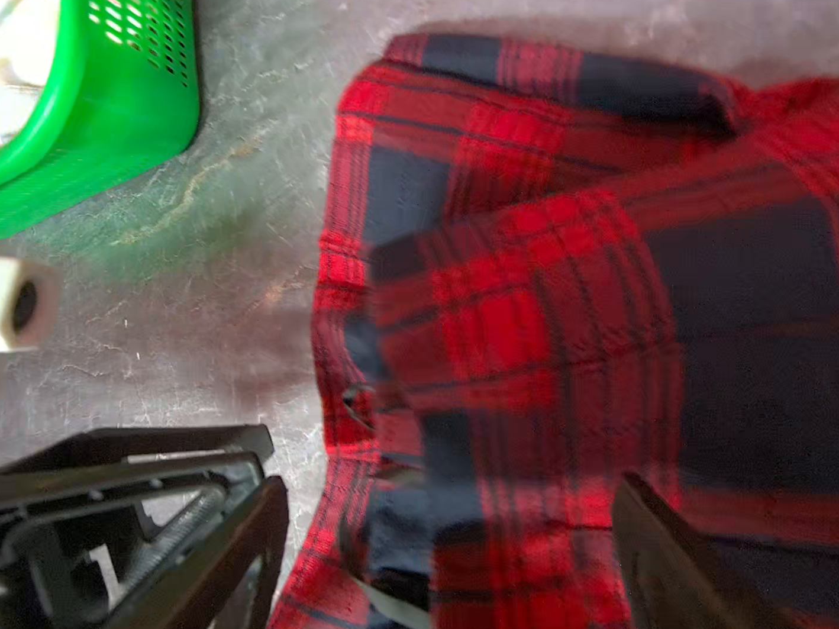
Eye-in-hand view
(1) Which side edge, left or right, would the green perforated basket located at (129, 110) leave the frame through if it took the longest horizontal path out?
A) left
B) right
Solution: B) right
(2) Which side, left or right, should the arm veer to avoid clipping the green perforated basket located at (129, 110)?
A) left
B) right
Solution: B) right
